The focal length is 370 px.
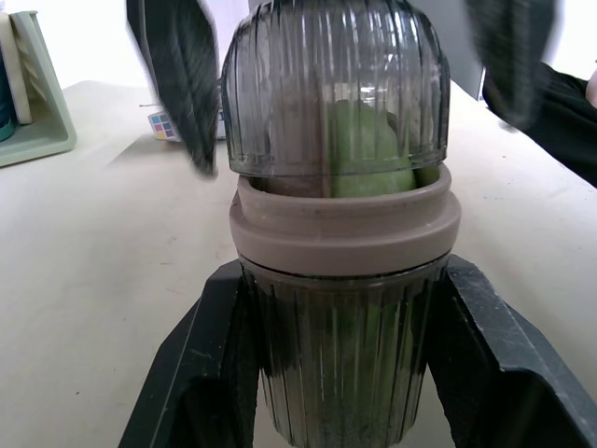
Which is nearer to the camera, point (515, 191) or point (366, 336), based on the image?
point (366, 336)

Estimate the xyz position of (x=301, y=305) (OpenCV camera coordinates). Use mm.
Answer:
(0, 13, 64)

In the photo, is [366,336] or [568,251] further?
[568,251]

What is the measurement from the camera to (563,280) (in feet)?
0.513

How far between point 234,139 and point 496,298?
2.16 inches

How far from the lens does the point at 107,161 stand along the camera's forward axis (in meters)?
0.339

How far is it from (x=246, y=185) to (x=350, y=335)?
0.106ft

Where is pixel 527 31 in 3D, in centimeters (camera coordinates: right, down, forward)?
(4.3, -3.9, 7.1)

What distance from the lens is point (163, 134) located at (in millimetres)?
340

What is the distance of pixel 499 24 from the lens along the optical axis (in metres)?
0.074

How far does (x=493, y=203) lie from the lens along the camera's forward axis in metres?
0.215

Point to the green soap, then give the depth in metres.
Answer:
(368,150), 0.058 metres

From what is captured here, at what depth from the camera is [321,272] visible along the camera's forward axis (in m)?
0.059

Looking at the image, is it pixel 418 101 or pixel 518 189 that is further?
pixel 518 189

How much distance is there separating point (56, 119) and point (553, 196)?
0.445m

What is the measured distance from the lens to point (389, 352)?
69 millimetres

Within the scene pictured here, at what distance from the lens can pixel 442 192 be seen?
0.207 feet
